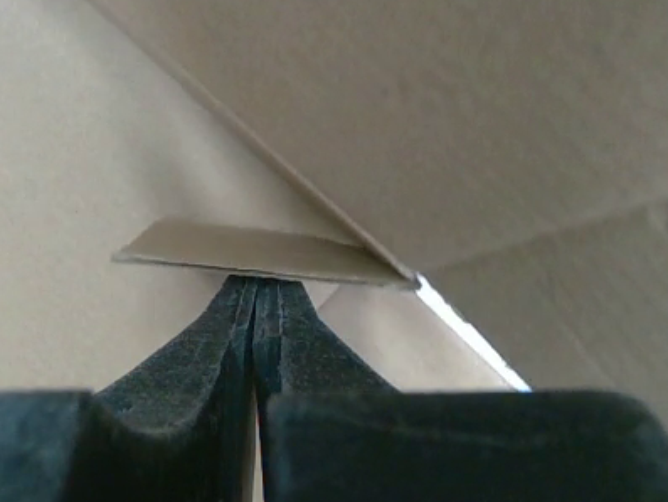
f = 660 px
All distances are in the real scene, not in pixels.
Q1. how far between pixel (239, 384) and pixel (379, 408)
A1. Close to 5.0 cm.

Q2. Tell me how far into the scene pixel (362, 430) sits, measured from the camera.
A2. That's 3.4 cm.

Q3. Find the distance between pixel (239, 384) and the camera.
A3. I'd say 8.2 cm.

